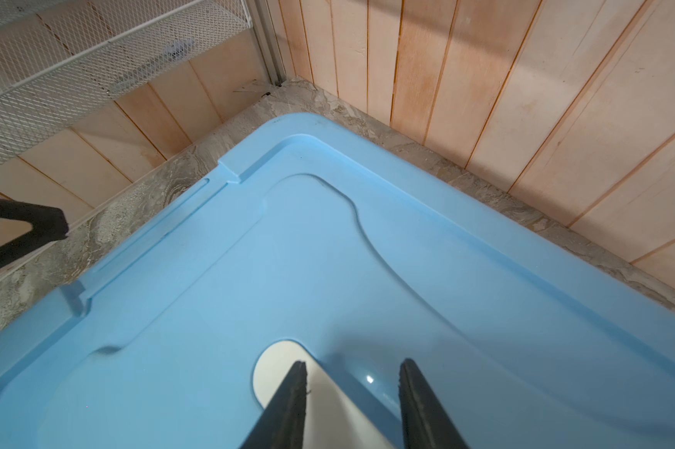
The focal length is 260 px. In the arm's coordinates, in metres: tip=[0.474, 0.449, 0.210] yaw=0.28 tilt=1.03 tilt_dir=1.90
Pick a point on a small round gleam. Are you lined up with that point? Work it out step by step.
Small round gleam: at (369, 378)
Spot straight below the gripper: (351, 376)
Gap right in the image ≈ 0.007 m
Gap up in the image ≈ -0.001 m
Image right, in the arm's axes = (cos(yaw), sin(yaw)) = (cos(0.28), sin(0.28)) = (0.961, 0.276)
Image up, in the arm's axes = (-sin(yaw), cos(yaw)) = (-0.276, 0.961)
Move = gap right · image right + gap up · image up = 0.007 · (0.961, 0.276) + (-0.001) · (-0.276, 0.961) = (0.007, 0.001) m
New position = tip + move = (0.474, 0.449) + (0.007, 0.001) = (0.481, 0.450) m
Length of the move = √(0.007² + 0.001²) = 0.007 m
Lined up (within 0.02 m)? 0.007 < 0.02, so yes
